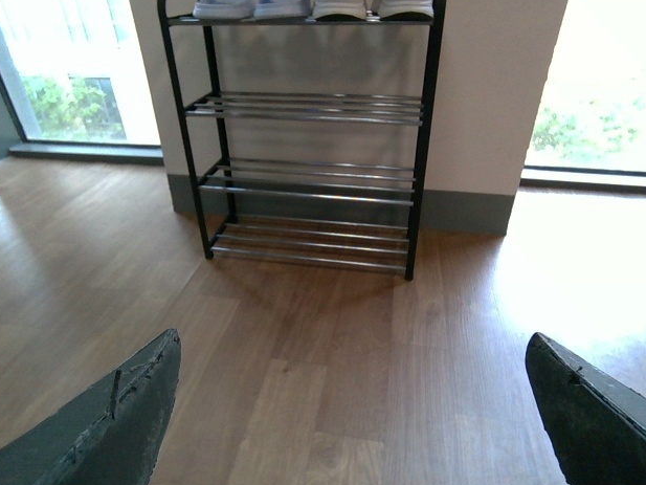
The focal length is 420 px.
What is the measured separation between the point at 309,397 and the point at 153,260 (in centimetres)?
57.8

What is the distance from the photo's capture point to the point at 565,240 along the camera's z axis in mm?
1111

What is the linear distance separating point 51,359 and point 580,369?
921mm

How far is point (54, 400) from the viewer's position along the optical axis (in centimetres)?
70.4

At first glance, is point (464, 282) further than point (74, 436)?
Yes

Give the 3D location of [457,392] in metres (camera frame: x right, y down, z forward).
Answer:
(0.228, 0.255, 0.704)

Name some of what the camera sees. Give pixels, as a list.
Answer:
- white-soled sneakers [404,6]

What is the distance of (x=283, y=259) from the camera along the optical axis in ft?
3.436

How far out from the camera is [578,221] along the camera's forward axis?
1.191 m

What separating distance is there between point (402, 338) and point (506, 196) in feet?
1.752

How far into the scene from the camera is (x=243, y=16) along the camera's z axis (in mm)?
761

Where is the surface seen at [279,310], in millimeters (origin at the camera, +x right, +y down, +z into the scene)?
(-93, 144, 882)

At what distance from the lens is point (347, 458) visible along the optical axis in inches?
24.04

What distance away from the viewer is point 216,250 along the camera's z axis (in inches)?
42.55

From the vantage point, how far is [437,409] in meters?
0.677

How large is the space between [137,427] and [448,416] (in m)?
0.680

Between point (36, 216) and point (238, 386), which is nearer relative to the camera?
point (238, 386)

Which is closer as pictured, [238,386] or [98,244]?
[238,386]
